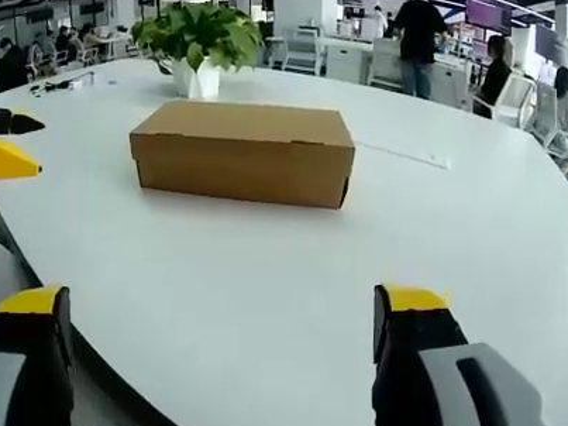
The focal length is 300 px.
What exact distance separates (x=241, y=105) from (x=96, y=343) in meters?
0.406

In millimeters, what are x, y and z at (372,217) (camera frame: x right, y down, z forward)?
(123, 10, 398)

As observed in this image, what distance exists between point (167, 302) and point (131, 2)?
273.43 inches

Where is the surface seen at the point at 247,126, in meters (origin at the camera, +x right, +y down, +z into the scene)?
(-0.048, -0.117, 0.388)

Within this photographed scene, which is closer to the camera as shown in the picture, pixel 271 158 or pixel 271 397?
pixel 271 397

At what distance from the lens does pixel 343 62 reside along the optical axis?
292.8cm

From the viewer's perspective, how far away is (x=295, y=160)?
36.7 centimetres

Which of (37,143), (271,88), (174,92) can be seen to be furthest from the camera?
(271,88)

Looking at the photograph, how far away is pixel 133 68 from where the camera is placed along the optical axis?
1.284m

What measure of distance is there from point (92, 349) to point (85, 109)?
0.785 meters

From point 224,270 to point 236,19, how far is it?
2.379 feet

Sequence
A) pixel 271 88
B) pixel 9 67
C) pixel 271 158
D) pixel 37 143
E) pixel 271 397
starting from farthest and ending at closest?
1. pixel 9 67
2. pixel 271 88
3. pixel 37 143
4. pixel 271 158
5. pixel 271 397

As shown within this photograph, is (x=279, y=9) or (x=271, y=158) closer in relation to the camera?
(x=271, y=158)

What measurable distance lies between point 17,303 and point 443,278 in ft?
1.215

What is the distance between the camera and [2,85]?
1.496 metres

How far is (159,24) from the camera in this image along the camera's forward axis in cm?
64.5

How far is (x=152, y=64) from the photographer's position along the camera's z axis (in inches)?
53.31

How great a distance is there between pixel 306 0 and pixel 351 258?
5.810 metres

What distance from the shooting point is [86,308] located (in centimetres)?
23.0

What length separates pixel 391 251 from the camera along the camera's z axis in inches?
13.62

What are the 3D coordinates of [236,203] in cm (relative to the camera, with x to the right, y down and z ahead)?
(-6.5, -1.2, 40.2)

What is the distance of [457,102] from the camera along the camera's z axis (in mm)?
2573

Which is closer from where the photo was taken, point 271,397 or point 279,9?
point 271,397
